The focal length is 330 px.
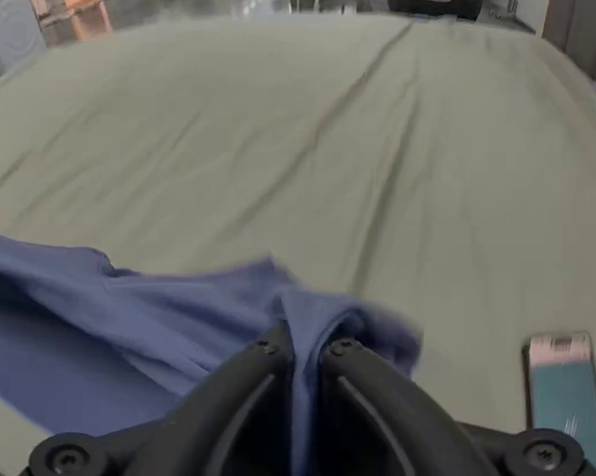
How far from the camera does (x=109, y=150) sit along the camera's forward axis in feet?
1.392

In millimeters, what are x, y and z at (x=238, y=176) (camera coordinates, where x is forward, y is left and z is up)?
(375, 71, 71)

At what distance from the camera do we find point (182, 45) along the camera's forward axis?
697mm

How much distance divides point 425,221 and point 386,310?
112mm

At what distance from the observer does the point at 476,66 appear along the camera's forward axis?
558 millimetres

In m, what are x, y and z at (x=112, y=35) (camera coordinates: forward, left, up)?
(0.865, 0.657, 0.673)

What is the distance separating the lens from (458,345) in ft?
0.796

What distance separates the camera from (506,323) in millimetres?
247

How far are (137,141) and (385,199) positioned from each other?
1.176 feet

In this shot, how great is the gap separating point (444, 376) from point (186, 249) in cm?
25.8

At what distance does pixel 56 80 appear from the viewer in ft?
2.152

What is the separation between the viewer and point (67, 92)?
0.587 m

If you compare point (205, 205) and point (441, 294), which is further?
point (205, 205)

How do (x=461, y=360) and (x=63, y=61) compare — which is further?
(x=63, y=61)

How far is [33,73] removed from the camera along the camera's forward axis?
29.05 inches

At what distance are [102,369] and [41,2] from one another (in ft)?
27.902

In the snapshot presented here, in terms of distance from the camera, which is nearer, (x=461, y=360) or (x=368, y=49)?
(x=461, y=360)
